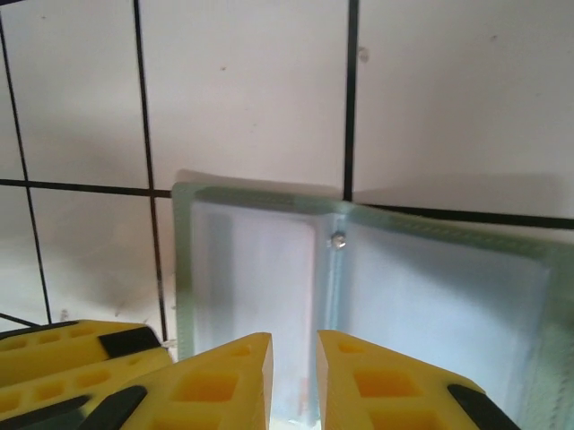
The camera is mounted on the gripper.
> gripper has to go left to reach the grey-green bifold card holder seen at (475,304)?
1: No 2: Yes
1: No
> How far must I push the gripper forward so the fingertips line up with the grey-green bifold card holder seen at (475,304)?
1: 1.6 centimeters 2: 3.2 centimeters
2: 3.2 centimeters
